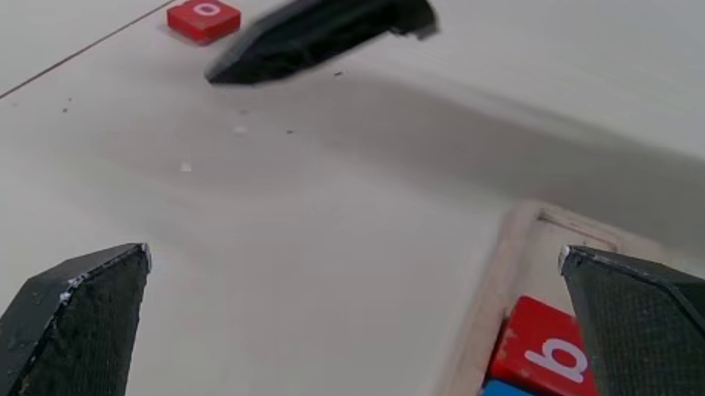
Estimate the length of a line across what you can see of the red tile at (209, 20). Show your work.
Physical size ≈ 4.0 cm
Endpoints: (165, 20), (240, 20)
Size in the image = 240 - 165 = 75 px
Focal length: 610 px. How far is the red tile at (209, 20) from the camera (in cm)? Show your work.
Distance from the camera = focal length × physical size / size in the image = 610 × 4.0 / 75 = 32.5 cm
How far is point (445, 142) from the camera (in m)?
0.277
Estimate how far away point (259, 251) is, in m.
0.218
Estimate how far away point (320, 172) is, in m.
0.253
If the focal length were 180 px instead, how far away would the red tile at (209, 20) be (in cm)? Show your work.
Distance from the camera = focal length × physical size / size in the image = 180 × 4.0 / 75 = 9.6 cm
